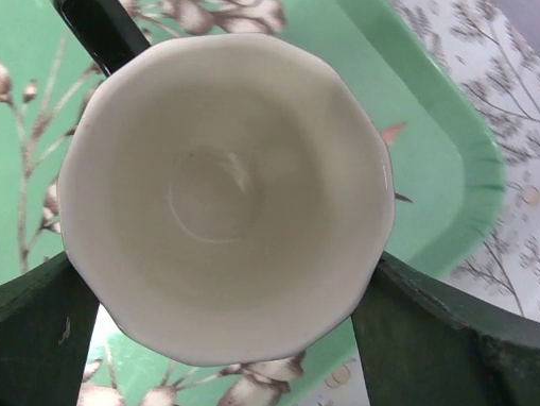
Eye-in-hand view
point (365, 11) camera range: 9.0 in.
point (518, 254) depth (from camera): 9.7 in.
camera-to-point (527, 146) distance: 9.7 in.
